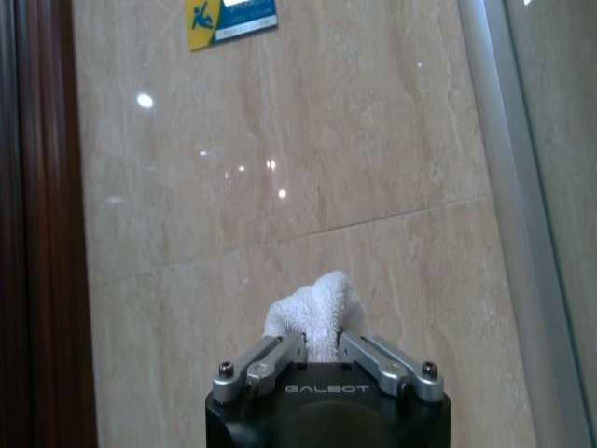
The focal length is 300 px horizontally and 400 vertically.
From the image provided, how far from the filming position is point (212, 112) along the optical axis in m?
0.390

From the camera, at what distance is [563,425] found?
0.981 feet

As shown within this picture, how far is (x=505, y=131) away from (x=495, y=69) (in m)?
0.055

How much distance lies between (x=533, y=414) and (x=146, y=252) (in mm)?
462

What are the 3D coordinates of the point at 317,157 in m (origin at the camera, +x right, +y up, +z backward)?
(0.018, 0.066, -0.374)

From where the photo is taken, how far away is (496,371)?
1.093 feet

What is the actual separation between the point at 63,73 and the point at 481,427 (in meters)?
0.598

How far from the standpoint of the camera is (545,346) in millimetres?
309

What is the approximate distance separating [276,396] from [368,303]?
24.4 centimetres

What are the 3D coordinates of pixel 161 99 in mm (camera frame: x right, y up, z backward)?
(-184, 127, -397)

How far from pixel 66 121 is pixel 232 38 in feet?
0.743

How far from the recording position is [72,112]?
392 millimetres

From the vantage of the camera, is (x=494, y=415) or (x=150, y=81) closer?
(x=494, y=415)

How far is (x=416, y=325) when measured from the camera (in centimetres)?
34.6

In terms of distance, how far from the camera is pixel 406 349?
34.4 cm

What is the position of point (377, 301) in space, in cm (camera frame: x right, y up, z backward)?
(8.6, -6.3, -35.2)

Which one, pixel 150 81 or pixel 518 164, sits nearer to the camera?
pixel 518 164

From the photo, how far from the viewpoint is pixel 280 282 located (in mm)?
363

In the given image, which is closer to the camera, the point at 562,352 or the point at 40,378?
the point at 562,352

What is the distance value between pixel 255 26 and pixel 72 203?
0.940 feet

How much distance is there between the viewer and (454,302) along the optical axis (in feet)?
1.129
